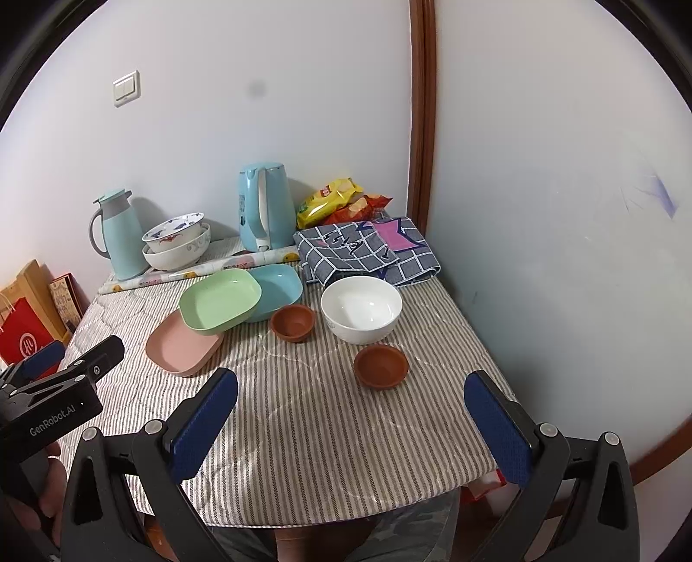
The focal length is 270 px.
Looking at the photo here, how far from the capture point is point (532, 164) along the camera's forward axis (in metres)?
0.338

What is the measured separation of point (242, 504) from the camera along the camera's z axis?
8.56 inches

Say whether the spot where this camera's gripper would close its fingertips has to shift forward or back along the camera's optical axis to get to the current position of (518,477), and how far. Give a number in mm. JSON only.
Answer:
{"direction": "back", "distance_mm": 72}

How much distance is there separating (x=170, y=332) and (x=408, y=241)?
1.703 ft

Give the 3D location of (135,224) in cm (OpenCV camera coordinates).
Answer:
(-58.6, -19.1, 52.9)

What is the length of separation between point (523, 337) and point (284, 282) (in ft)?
1.614

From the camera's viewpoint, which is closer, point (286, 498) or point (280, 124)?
point (286, 498)

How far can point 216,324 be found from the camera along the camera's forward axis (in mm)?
397

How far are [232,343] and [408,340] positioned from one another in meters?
0.292

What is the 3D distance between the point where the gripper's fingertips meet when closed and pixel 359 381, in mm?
246

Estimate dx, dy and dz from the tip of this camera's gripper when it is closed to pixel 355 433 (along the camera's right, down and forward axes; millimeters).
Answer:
(4, 137, 171)

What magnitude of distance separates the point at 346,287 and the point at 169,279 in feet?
1.442

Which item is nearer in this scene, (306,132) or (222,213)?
(306,132)

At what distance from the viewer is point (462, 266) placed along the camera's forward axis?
2.097 ft

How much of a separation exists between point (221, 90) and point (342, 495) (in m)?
0.846

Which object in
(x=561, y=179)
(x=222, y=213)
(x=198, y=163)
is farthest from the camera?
(x=222, y=213)

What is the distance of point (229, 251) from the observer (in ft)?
2.116

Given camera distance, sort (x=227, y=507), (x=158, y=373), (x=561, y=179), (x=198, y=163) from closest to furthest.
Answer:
1. (x=227, y=507)
2. (x=561, y=179)
3. (x=158, y=373)
4. (x=198, y=163)

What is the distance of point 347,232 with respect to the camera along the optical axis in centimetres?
56.5

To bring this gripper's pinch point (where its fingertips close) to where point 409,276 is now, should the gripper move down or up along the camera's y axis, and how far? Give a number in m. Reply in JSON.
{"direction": "up", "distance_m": 0.072}

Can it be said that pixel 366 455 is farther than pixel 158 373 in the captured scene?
No

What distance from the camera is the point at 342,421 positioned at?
1.027ft

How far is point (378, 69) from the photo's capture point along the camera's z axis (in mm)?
525

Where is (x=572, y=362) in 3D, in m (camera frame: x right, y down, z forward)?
(0.366, 0.112, 0.318)

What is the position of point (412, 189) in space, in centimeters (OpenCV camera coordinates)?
(18.4, -31.7, 74.8)

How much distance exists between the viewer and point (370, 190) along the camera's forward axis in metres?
0.746

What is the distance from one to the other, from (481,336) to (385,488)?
46.3 centimetres
